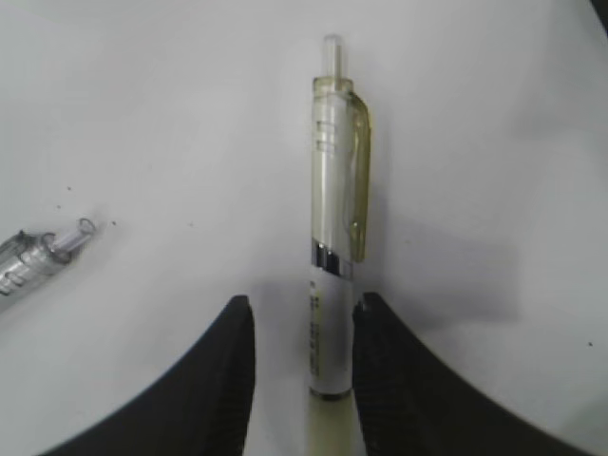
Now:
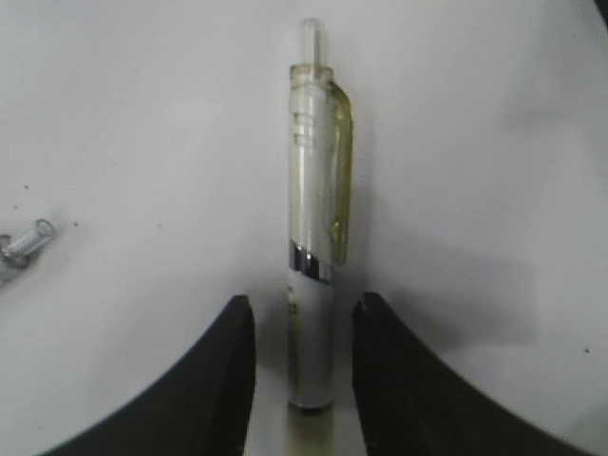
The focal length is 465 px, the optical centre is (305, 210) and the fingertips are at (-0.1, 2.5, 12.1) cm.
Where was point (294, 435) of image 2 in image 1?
[314, 420]
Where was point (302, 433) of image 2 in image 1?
[323, 418]
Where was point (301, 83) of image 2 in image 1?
[324, 94]
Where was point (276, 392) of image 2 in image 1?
[301, 380]
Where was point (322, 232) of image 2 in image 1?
[342, 231]
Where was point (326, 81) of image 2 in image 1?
[346, 91]
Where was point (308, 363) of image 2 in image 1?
[329, 352]
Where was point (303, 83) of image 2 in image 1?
[325, 94]
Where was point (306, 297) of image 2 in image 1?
[327, 292]
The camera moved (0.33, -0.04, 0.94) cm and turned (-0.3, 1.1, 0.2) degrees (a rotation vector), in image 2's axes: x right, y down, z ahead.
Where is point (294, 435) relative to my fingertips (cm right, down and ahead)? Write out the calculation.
Same point in image 1: (314, 420)
Lens distortion: small
Without the rotation = (314, 420) rotated by (0.3, -1.1, -0.2) degrees = (306, 417)
Shift in y = 417 - 435 = -18 px
Pixels from centre = 417 - 210 = 207 px
Depth = (focal length · move down - pixels from centre · move ahead) / shift = (465 · (-0.04) - 207 · 0.94) / (-18) = (-18.6 - 194.58) / (-18) = -213.18 / (-18) = 11.8 cm
Right of the camera = (x - centre x) · depth / focal length = (294 - 305) · 11.8 / 465 = -0.3 cm
Down from the camera = (y - centre y) · depth / focal length = (435 - 210) · 11.8 / 465 = 5.7 cm
Offset = (right, down, depth) - fingertips = (-0.3, 5.7, 11.8) - (-0.1, 2.5, 12.1) = (-0.2, 3.2, -0.3) cm
Is that point where the fingertips would close? no
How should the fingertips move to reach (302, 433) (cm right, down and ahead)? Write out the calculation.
Same point in image 1: (323, 418)
Lens distortion: small
Without the rotation = (323, 418) rotated by (0.3, -1.1, -0.2) degrees = (315, 415)
Shift in y = 415 - 433 = -18 px
Pixels from centre = 415 - 210 = 205 px
Depth = (focal length · move down - pixels from centre · move ahead) / shift = (465 · (-0.04) - 205 · 0.94) / (-18) = (-18.6 - 192.7) / (-18) = -211.3 / (-18) = 11.7 cm
Right of the camera = (x - centre x) · depth / focal length = (302 - 305) · 11.7 / 465 = -0.1 cm
Down from the camera = (y - centre y) · depth / focal length = (433 - 210) · 11.7 / 465 = 5.6 cm
Offset = (right, down, depth) - fingertips = (-0.1, 5.6, 11.7) - (-0.1, 2.5, 12.1) = (0.0, 3.1, -0.4) cm
Is that point where the fingertips would close? no
